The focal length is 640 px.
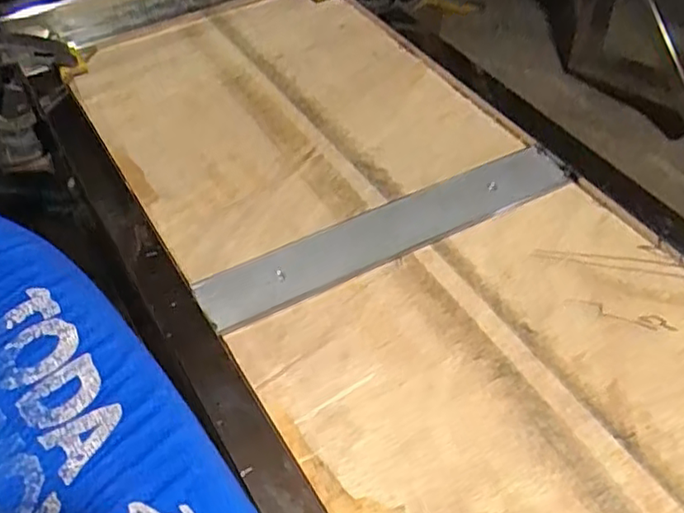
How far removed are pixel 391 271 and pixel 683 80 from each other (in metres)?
0.917

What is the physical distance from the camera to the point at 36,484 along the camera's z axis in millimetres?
209

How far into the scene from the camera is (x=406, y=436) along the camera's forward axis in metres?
0.308

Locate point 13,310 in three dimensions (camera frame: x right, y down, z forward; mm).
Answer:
(-123, 20, 228)

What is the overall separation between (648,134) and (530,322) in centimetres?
88.2

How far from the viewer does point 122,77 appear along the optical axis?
20.96 inches

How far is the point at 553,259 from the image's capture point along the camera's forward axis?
39.1cm

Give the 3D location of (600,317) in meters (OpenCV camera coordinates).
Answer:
(0.139, 0.035, 0.363)

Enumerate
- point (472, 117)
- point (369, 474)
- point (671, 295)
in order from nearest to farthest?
point (369, 474) → point (671, 295) → point (472, 117)

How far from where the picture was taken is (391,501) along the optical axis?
0.285 m

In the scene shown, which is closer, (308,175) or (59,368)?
(59,368)

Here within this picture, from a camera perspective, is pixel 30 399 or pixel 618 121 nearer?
pixel 30 399

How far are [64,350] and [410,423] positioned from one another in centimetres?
16.7

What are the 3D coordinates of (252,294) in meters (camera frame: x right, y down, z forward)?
(-0.052, 0.022, 0.362)

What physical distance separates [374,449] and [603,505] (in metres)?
0.103

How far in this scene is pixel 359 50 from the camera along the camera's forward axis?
55.7 centimetres

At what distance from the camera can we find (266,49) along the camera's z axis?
55.1 centimetres

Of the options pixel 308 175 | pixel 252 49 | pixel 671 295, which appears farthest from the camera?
pixel 252 49

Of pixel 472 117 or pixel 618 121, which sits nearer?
pixel 472 117

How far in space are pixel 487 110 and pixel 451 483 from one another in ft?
0.974

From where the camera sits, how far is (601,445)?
0.309m

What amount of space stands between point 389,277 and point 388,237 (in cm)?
2.9

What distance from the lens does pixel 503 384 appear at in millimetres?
330
